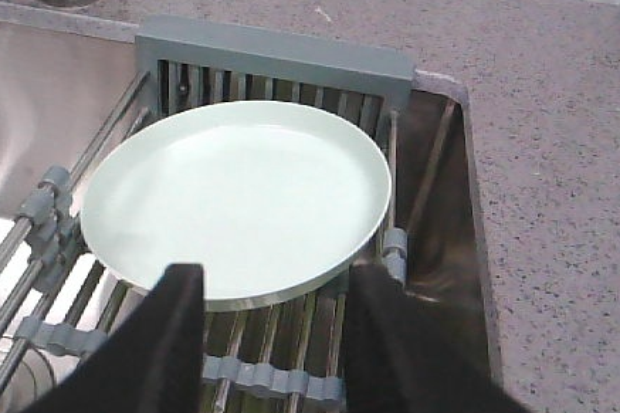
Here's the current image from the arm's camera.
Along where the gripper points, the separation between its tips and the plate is 11.7 inches.
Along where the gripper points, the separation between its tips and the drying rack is 14.5 inches.
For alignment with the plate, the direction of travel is left.
